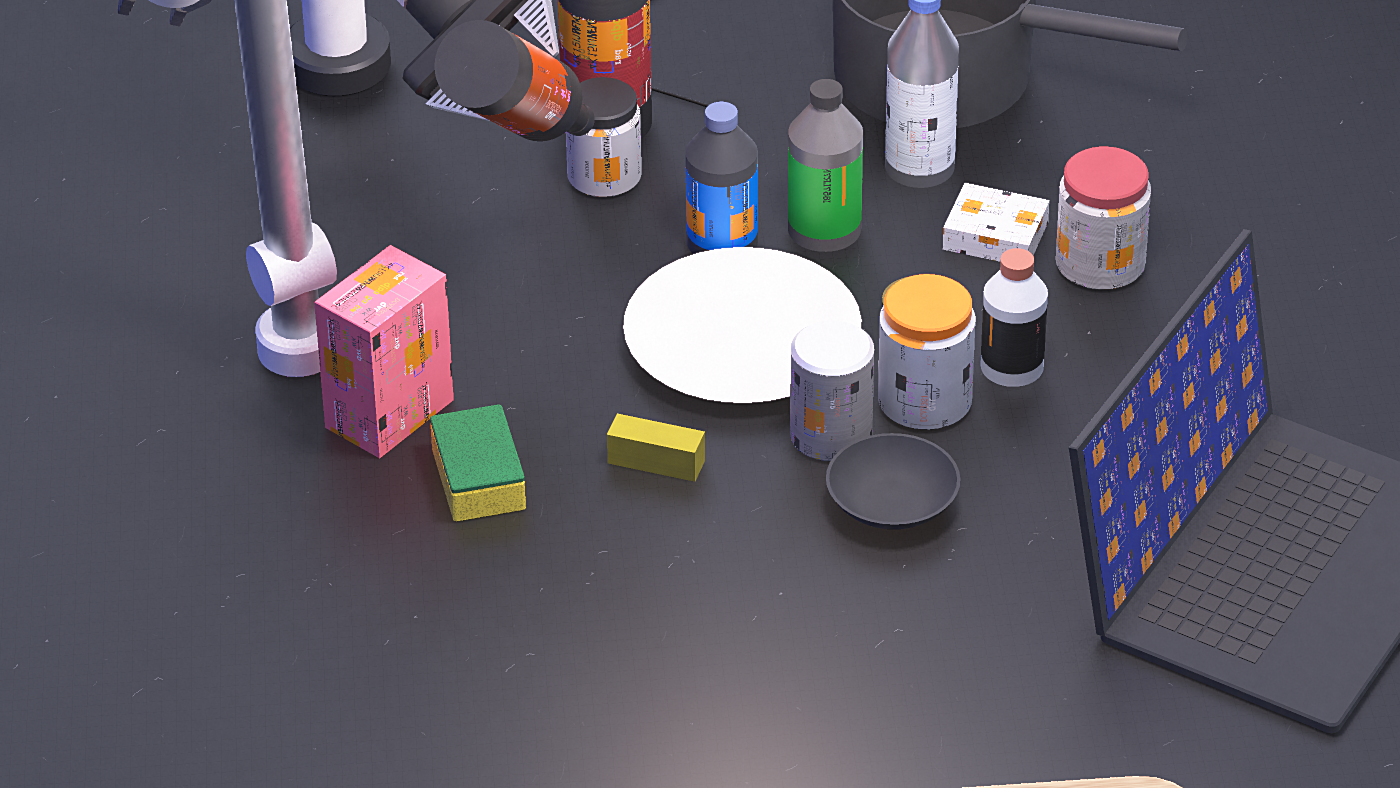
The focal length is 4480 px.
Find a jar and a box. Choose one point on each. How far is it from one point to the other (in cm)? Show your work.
Jar: pixel (926, 352), depth ≈ 397.5 cm
Box: pixel (384, 350), depth ≈ 395.3 cm
Offset across the image ≈ 47.9 cm
Depth offset = 397.5 - 395.3 = 2.2 cm
Distance = sqrt(offset across the image^2 + depth offset^2) = sqrt(47.9^2 + 2.2^2) = 48.0 cm
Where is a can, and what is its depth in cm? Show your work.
Position in the image: (830, 388)
Edges: (832, 320), (832, 457)
Size in pixels = 457 - 320 = 137 px
Real size ≈ 12.3 cm
Depth = focal length * real size / size in pixels = 4480 * 12.3 / 137 = 402.2 cm
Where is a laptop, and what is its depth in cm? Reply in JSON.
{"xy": [1237, 519], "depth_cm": 393.3}
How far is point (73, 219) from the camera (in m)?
4.279
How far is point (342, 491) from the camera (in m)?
3.990
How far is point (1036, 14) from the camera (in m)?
4.317
